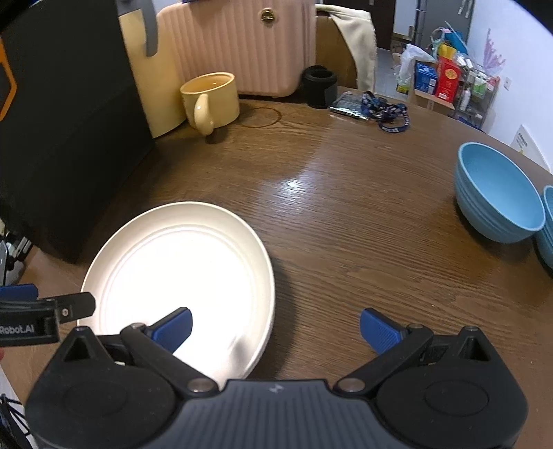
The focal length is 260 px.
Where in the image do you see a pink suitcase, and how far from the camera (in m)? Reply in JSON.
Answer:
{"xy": [238, 44], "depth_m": 0.363}

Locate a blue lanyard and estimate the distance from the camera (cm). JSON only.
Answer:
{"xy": [389, 114], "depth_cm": 40.0}

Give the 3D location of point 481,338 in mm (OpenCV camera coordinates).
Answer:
(75, 33, 68)

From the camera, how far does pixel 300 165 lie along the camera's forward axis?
1.145 feet

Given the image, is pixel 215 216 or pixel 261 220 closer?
pixel 215 216

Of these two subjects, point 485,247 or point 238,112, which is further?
point 238,112

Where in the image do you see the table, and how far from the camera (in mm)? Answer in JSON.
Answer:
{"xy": [345, 221], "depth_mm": 294}

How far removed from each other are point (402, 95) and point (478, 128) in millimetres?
1016

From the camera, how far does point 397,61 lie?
2.344 m

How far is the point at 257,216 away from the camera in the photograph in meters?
0.304

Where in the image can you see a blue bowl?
[498,193]

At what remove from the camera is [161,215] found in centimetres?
26.3

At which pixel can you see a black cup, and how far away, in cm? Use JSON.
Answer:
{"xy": [320, 86], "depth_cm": 39.7}

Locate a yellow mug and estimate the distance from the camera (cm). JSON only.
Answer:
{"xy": [211, 99], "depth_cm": 36.2}

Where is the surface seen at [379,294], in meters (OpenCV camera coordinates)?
(0.102, 0.046, 0.243)

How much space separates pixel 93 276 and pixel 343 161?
1.171 feet

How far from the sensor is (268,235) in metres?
0.288

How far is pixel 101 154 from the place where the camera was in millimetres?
293

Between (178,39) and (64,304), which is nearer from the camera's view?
(64,304)

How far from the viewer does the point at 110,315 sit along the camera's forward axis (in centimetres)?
22.6

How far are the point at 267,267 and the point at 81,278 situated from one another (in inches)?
10.44

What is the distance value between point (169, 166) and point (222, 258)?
214 mm

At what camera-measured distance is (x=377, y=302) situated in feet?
0.785
